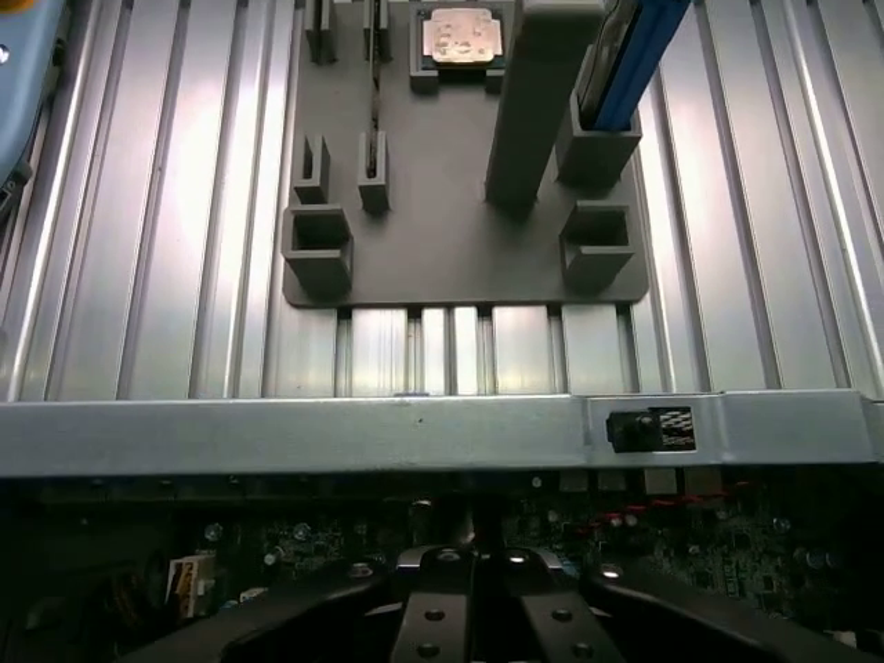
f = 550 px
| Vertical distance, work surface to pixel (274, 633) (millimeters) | 199 |
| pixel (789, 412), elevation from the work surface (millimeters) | 170 |
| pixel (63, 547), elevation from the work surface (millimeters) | 100 |
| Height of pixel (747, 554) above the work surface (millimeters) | 20 |
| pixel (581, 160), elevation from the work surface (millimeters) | 24 |
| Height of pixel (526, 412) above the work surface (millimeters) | 170 |
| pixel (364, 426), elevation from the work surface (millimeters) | 170 |
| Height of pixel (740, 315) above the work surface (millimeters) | 0 |
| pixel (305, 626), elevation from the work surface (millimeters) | 195 |
